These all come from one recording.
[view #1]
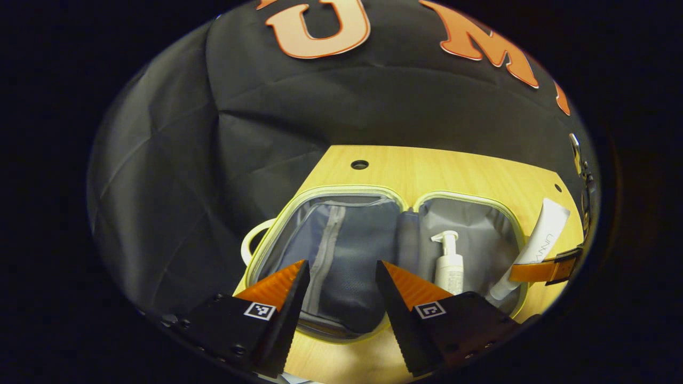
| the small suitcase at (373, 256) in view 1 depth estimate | 24.9cm |
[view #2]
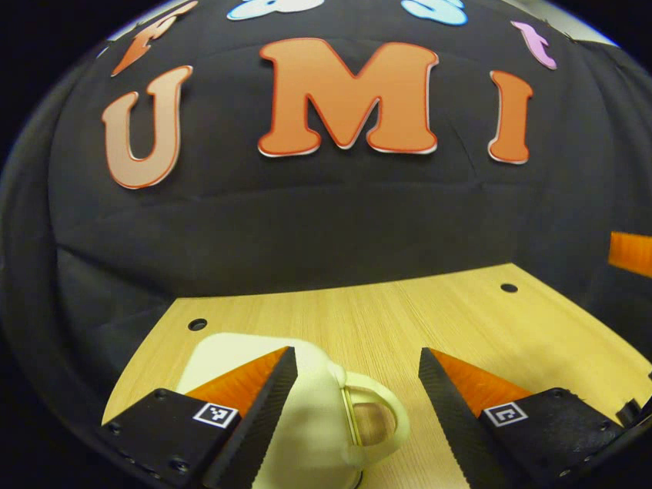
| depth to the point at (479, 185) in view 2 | 54.1cm |
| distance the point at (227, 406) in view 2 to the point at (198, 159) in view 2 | 55.9cm |
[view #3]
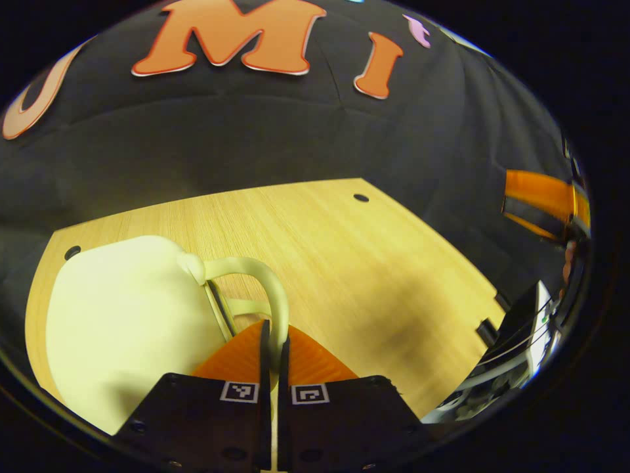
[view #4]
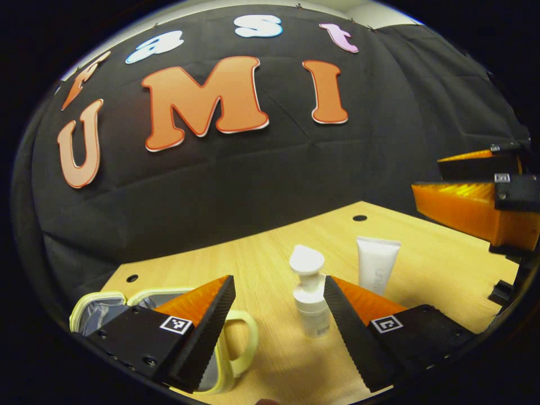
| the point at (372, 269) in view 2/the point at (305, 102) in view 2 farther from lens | the point at (372, 269) in view 2 |
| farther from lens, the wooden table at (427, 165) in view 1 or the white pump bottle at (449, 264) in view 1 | the wooden table |
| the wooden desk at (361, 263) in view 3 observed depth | 45.9cm |
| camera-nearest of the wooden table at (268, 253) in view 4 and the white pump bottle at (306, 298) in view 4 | the white pump bottle |
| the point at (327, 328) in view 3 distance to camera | 32.0cm |
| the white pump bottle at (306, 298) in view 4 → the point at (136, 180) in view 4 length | 59.4cm |
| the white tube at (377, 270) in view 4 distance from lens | 20.0cm |
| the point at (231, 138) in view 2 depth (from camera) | 46.3cm |
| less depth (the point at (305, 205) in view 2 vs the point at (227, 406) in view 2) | the point at (227, 406) in view 2 |
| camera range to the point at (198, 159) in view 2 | 48.1cm |
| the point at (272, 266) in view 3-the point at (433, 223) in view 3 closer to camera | the point at (272, 266) in view 3 |
